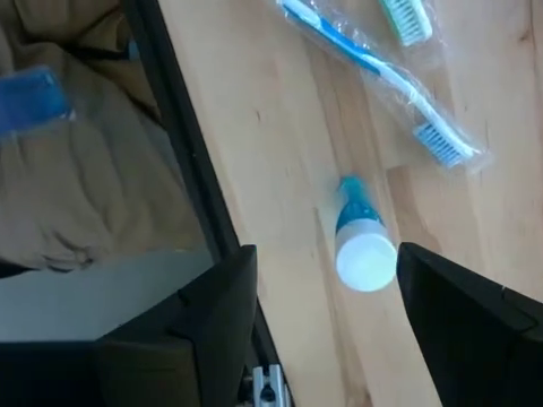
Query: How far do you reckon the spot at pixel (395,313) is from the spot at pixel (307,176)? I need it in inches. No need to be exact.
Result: 4 inches
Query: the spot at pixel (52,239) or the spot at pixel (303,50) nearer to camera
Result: the spot at pixel (303,50)
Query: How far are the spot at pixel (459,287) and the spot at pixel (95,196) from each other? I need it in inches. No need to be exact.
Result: 16 inches
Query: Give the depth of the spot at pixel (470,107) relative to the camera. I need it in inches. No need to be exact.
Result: 8 inches
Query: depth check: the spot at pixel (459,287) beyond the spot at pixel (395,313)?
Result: no
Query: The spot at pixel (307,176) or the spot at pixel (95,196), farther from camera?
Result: the spot at pixel (95,196)
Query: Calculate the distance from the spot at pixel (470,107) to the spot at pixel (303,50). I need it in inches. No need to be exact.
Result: 4 inches
